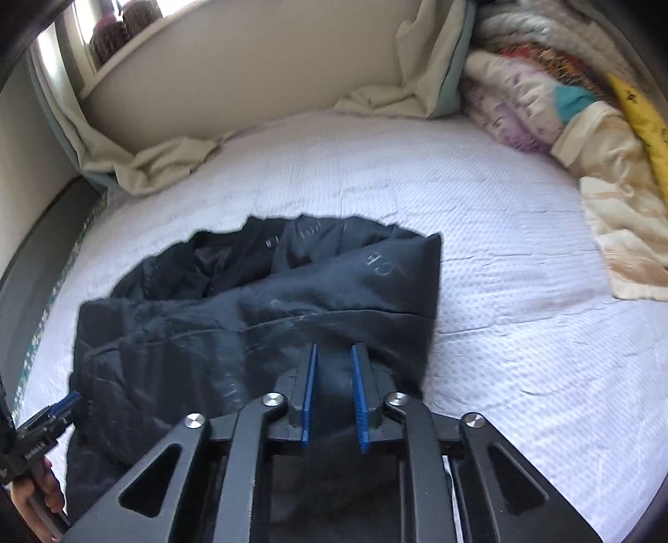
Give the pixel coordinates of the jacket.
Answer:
(250, 326)

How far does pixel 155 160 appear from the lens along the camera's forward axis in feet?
1.989

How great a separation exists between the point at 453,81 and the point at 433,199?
36.8 centimetres

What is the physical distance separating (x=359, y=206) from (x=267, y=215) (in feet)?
0.461

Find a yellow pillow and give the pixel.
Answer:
(641,125)

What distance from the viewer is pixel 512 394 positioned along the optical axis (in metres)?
0.153

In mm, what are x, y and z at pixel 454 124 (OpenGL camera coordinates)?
(273, 354, -436)

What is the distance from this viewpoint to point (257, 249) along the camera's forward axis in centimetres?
28.6

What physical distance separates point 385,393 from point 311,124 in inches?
26.45

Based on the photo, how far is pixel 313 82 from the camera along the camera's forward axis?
57.0cm

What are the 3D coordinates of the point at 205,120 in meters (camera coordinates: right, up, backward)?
(-0.397, 0.525, -0.627)

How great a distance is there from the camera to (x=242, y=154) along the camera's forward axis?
1.811ft

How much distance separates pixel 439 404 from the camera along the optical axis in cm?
17.0

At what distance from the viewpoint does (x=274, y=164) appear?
0.470 m

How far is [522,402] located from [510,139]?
45.7 cm

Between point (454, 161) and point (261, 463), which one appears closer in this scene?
point (261, 463)

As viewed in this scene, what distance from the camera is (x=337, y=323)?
0.439 feet

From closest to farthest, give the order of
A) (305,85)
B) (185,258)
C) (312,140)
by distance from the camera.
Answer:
(185,258)
(312,140)
(305,85)

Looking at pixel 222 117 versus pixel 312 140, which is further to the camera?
pixel 222 117
